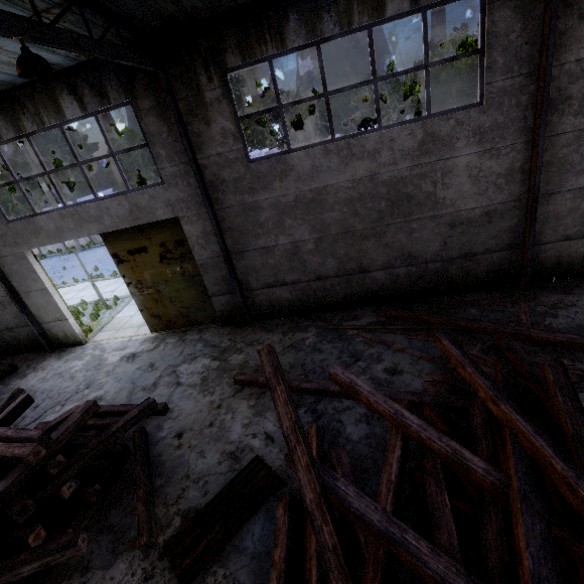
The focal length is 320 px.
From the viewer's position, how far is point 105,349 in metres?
11.4

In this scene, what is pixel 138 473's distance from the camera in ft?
20.9

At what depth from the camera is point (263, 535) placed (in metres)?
5.12

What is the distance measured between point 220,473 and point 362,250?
6385mm

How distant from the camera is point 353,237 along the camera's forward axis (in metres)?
8.88

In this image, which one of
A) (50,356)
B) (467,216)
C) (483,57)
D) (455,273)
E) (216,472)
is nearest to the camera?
(216,472)

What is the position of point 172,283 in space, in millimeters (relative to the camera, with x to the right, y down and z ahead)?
(-3925, -293, 10553)

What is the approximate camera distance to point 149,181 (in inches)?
1124

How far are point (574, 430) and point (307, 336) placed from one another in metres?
6.07

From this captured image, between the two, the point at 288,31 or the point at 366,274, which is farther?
the point at 366,274

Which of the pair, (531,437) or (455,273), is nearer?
(531,437)

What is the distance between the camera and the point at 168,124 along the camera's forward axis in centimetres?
796

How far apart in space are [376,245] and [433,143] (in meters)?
2.79

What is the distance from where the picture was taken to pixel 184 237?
9679 millimetres

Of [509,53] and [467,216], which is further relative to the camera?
[467,216]

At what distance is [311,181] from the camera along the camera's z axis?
27.1ft

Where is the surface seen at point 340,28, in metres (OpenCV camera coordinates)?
(1.03, -5.56, 6.67)

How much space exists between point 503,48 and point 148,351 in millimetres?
12181

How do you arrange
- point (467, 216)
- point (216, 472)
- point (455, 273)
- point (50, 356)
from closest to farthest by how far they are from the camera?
point (216, 472), point (467, 216), point (455, 273), point (50, 356)

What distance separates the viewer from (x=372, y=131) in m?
7.61

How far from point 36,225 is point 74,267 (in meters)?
16.2

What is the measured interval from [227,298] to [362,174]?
550cm

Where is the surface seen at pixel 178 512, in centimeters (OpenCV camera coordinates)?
(-199, 386, 574)
